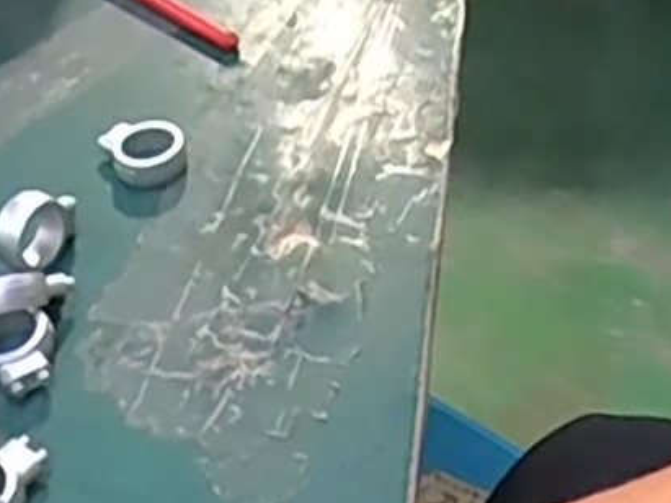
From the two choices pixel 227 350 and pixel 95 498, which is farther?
pixel 227 350

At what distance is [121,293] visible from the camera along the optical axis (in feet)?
1.174

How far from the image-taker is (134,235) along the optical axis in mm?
377

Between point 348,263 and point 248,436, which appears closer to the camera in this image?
point 248,436

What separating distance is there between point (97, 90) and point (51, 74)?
2.5cm

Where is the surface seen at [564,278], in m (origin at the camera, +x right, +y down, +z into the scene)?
(0.266, 0.031, 1.342)

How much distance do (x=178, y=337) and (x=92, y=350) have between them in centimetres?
2.6

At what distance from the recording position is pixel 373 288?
35.3 centimetres

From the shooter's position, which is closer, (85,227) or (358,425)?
(358,425)

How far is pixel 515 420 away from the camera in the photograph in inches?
48.61

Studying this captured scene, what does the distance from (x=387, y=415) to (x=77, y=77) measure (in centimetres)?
20.8

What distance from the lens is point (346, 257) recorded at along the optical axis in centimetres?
36.4

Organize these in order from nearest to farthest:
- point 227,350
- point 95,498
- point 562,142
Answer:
point 95,498 < point 227,350 < point 562,142

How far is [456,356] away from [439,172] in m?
0.876

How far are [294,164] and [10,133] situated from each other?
4.47 inches

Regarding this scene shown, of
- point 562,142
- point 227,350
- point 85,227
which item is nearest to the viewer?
point 227,350

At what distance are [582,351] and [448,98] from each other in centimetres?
90.6

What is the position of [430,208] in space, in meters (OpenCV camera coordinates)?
(0.031, -0.014, 0.380)

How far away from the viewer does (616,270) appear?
1350mm

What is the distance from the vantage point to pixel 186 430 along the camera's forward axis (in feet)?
1.037

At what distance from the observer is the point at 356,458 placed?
30.8cm

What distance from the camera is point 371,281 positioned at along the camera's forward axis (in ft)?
1.164

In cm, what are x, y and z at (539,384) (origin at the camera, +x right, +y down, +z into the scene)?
(22.0, 14.3, 124.1)
